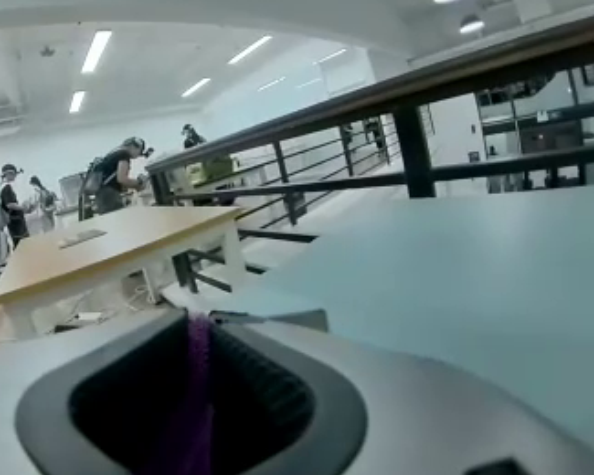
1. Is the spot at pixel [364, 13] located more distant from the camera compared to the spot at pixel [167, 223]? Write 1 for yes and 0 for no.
1
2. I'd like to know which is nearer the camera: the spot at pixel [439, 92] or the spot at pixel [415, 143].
The spot at pixel [439, 92].
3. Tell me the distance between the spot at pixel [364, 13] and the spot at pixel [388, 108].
Around 159.2 inches.
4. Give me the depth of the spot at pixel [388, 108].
Around 24.8 inches.
